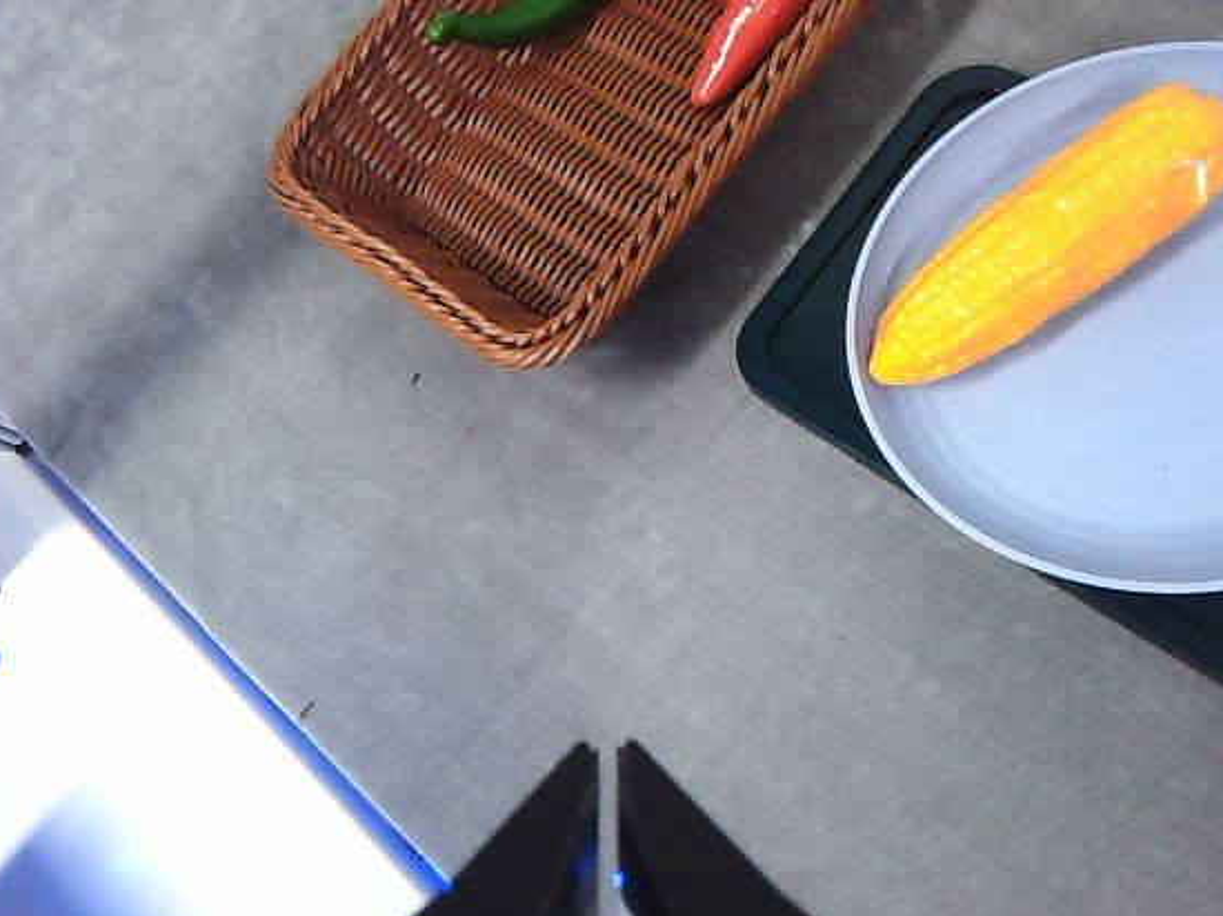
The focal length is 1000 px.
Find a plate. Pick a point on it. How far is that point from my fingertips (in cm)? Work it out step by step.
Where the fingertips would meet: pixel (610, 771), depth ≈ 12.3 cm
Plate: pixel (1115, 454), depth ≈ 34.4 cm
Ahead = object depth - fingertip depth = 34.4 - 12.3 = 22.1 cm
Right of the fingertips ≈ 17.4 cm
Down from the fingertips ≈ -5.6 cm
Distance = √(ahead² + right² + down²) = √(22.1² + 17.4² + (-5.6)²) = 28.7 cm
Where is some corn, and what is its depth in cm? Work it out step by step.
Location: (1141, 176)
Edges: (1012, 189), (1088, 292)
Apparent size = √((1088 - 1012)² + (292 - 189)²) = 128 px
Real size ≈ 4.3 cm
Distance = focal length · real size / apparent size = 1000 · 4.3 / 128 = 33.6 cm
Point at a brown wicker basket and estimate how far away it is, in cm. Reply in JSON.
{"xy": [512, 183], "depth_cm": 46.1}
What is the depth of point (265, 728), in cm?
43.3
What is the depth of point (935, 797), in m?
0.34
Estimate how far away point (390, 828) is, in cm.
40.4
